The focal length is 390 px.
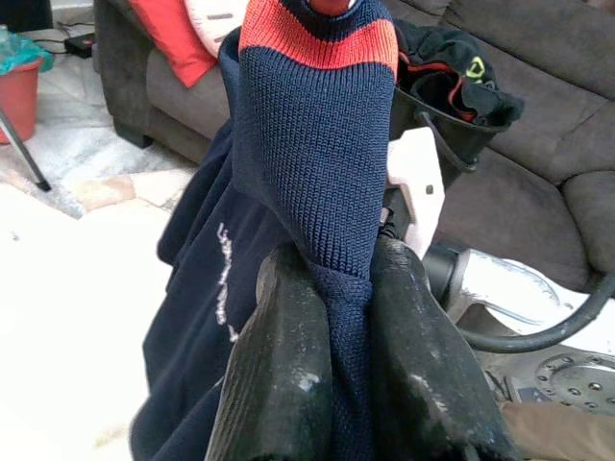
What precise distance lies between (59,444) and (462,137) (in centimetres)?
91.0

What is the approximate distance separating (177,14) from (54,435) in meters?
0.969

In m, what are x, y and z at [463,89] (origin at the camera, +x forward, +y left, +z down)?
(0.639, -0.254, -0.236)

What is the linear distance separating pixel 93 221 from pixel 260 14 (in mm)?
1090

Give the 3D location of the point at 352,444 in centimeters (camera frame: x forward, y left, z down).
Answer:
(6.3, -0.7, 3.5)

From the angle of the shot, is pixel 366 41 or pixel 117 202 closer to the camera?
pixel 366 41

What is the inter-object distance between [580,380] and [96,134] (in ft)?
4.456

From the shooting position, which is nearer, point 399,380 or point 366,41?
point 399,380

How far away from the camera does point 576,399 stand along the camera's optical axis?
23.8 centimetres

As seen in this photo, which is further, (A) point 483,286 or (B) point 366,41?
(A) point 483,286

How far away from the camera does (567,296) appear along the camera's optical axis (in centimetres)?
23.4

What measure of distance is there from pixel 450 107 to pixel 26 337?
36.87 inches

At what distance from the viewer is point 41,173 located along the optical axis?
104.9cm

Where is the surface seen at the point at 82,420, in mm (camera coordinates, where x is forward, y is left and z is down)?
(736, 436, 361)

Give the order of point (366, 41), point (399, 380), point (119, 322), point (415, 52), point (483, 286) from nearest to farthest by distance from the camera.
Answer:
point (399, 380)
point (366, 41)
point (483, 286)
point (415, 52)
point (119, 322)

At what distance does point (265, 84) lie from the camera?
7.7 cm

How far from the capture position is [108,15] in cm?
103.0

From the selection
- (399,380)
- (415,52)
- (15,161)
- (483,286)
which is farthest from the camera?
(15,161)

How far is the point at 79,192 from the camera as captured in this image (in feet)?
3.446

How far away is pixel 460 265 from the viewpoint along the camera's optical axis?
240 mm

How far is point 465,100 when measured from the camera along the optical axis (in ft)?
2.115

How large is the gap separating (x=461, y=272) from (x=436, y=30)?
607mm

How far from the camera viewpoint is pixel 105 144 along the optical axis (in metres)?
1.206
